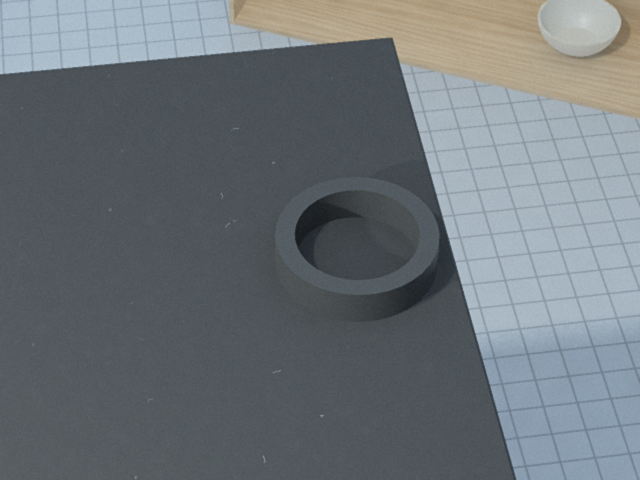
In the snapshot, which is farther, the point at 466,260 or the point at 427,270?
the point at 466,260

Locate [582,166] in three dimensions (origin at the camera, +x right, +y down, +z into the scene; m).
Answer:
(0.321, -0.090, 2.151)

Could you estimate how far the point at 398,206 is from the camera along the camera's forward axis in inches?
42.85

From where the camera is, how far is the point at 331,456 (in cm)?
98.0

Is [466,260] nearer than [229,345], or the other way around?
[229,345]

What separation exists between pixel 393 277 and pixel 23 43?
1369 millimetres

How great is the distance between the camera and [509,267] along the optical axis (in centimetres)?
203.3

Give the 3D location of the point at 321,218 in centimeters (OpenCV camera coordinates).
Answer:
(0.1, -1.3, 110.1)

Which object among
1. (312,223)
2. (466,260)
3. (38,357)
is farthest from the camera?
(466,260)

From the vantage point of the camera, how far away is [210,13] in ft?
7.72

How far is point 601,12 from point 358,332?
4.447ft

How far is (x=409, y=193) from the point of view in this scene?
1.09 metres

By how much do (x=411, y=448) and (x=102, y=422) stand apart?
175 mm

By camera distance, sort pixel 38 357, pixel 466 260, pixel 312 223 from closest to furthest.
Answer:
1. pixel 38 357
2. pixel 312 223
3. pixel 466 260

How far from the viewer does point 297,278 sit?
104.4cm

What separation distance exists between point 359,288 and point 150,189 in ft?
0.56

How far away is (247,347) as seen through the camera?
40.75 inches

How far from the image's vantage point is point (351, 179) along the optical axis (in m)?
1.10

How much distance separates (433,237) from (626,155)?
114.7 centimetres

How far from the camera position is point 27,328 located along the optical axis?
1045 millimetres

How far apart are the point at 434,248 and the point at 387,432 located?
0.416 feet

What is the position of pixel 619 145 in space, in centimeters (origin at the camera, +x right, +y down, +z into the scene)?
(37.0, -11.7, 217.7)
